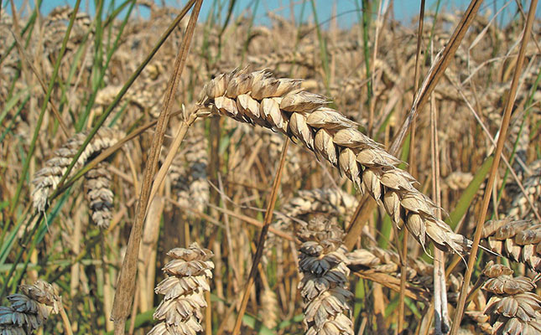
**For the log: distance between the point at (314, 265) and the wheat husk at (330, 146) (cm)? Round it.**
7 centimetres

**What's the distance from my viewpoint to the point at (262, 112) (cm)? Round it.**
21 centimetres

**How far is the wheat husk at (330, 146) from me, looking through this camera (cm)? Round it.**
20 centimetres

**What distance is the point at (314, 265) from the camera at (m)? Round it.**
0.24 metres

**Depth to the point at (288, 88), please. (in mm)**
206 millimetres

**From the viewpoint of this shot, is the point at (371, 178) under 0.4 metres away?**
Yep

